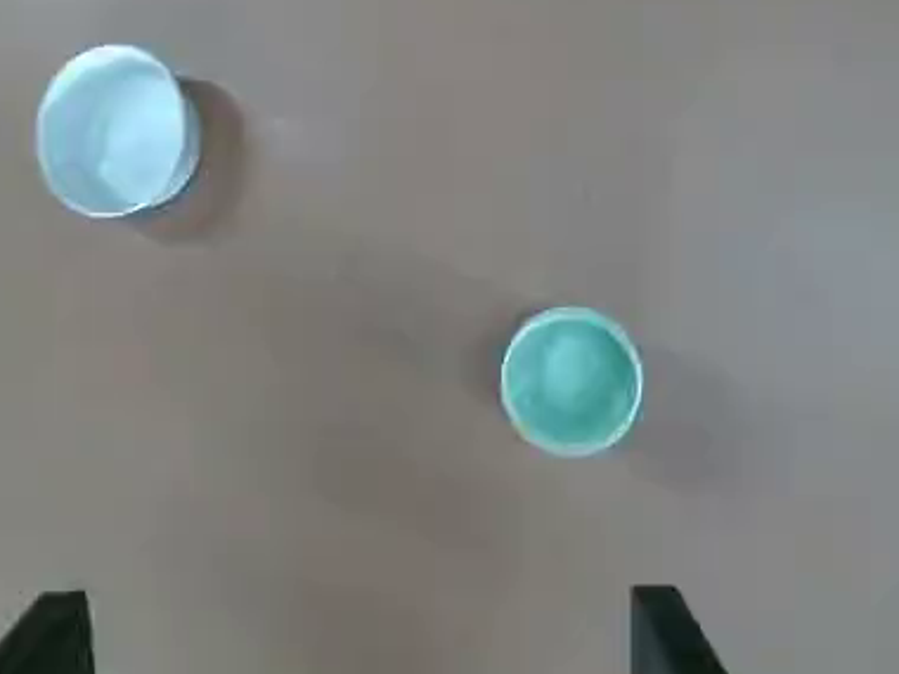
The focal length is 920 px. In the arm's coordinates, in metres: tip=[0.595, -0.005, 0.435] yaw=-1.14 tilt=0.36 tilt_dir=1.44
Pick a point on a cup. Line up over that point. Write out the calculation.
Cup: at (571, 379)
Going straight down, the gripper lands at: (613, 414)
Offset right in the picture ≈ -0.028 m
Offset up in the picture ≈ 0.018 m
Picture right, in the arm's axes = (cos(yaw), sin(yaw)) = (cos(-1.14), sin(-1.14)) = (0.418, -0.909)
Picture up, in the arm's axes = (-sin(yaw), cos(yaw)) = (0.909, 0.418)
Move = offset right × picture right + offset up × picture up = -0.028 × (0.418, -0.909) + 0.018 × (0.909, 0.418) = (0.005, 0.033) m
New position = tip + move = (0.595, -0.005) + (0.005, 0.033) = (0.600, 0.028) m
Length of the move = √(0.005² + 0.033²) = 0.033 m
Lined up to begin with (within 0.02 m)? 0.033 ≥ 0.02, so no
